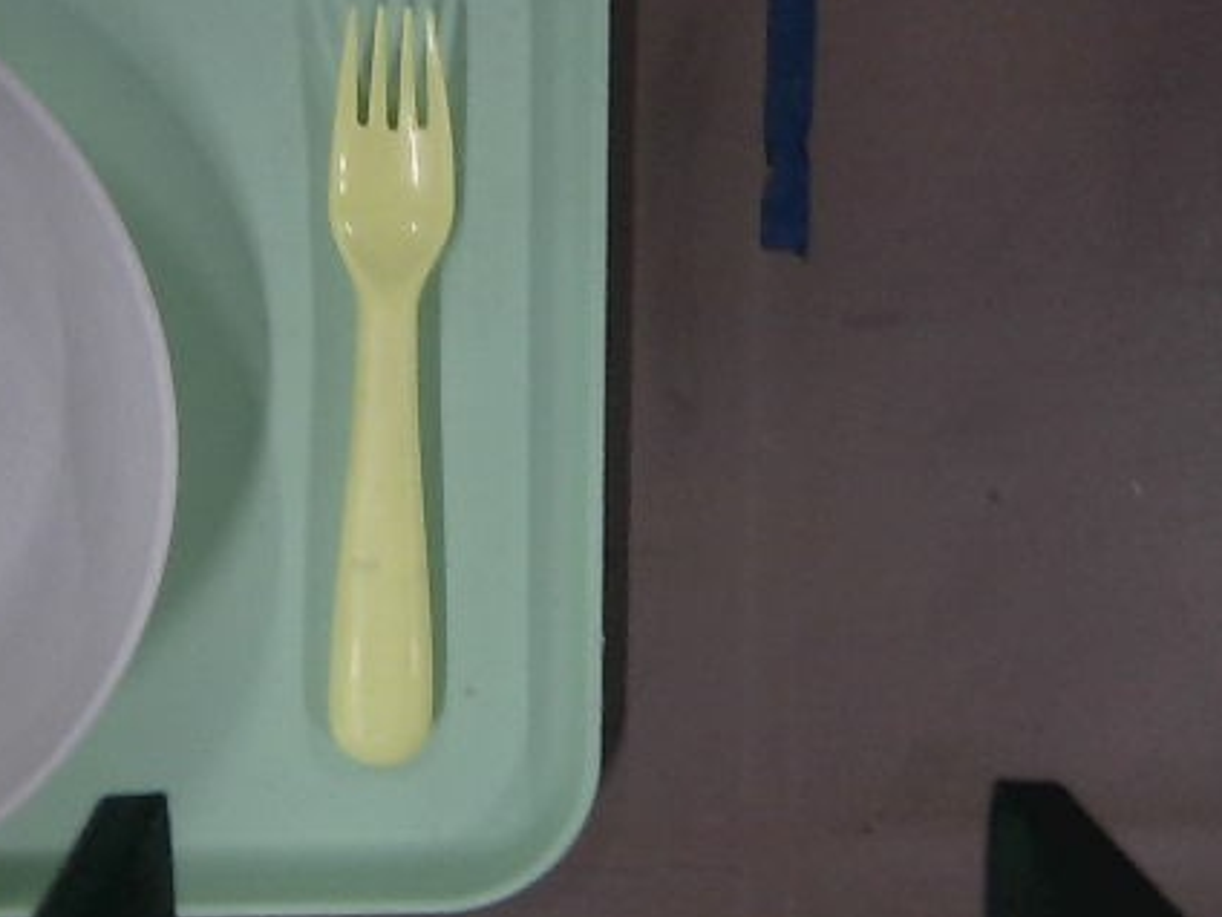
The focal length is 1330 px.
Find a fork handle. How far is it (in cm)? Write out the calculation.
Pixel: (381, 609)
Opposite edges: (380, 295), (380, 765)
Apparent span = 765 - 295 = 470 px
Real span ≈ 10.2 cm
Distance from the camera = focal length · real span / apparent span = 1330 · 10.2 / 470 = 28.9 cm
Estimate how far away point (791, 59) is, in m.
0.275
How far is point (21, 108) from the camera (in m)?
0.249
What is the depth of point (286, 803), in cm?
29.2
